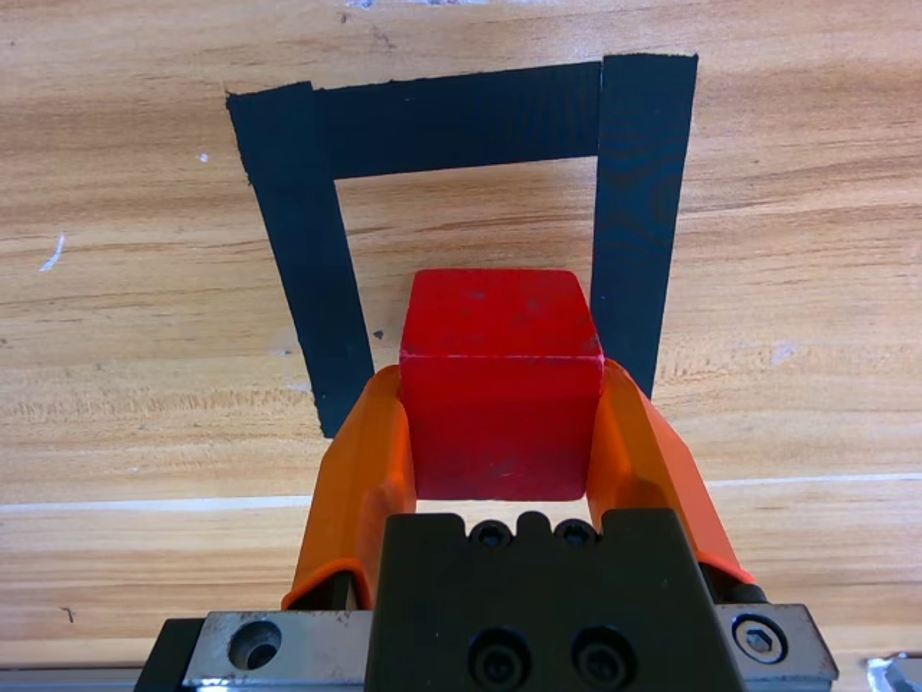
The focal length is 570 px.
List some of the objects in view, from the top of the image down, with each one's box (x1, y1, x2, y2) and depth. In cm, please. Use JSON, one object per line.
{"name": "black tape", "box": [591, 55, 697, 396], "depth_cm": 12.3}
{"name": "black tape", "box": [315, 62, 601, 180], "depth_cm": 12.5}
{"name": "black tape", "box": [228, 84, 373, 437], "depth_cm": 13.1}

